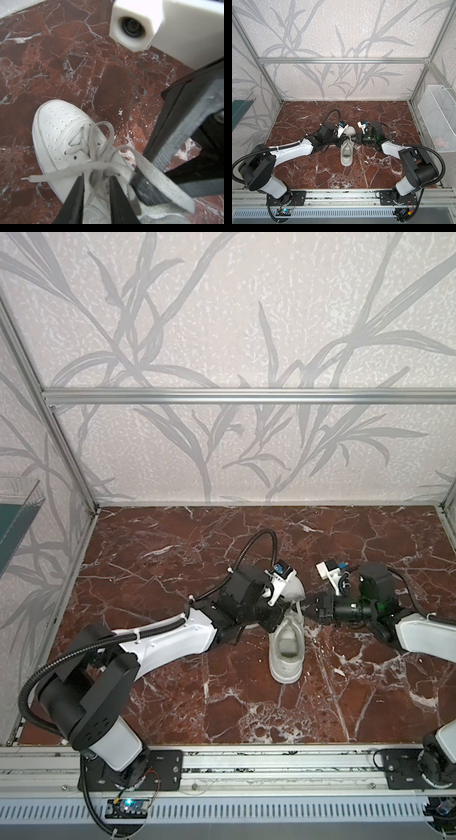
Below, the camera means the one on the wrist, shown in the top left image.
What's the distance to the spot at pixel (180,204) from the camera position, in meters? 0.079m
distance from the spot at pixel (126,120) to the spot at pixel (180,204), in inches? 6.9in
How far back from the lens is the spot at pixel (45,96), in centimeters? 23.6cm
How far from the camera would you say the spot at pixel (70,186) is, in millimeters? 140mm
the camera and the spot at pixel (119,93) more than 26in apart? no
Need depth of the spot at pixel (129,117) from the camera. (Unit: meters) 0.255m
